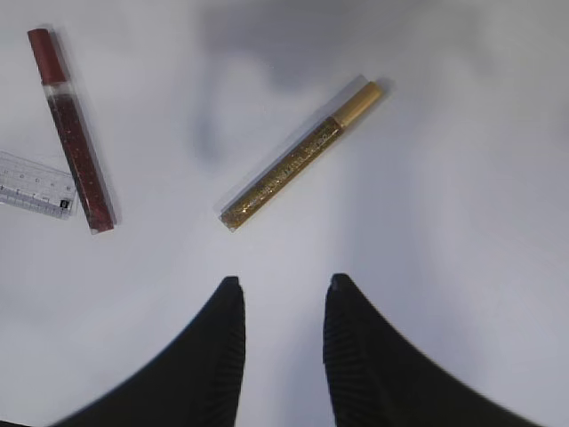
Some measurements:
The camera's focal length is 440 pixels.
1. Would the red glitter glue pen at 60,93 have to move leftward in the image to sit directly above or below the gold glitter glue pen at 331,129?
no
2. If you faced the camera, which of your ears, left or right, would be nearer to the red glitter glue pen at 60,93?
right
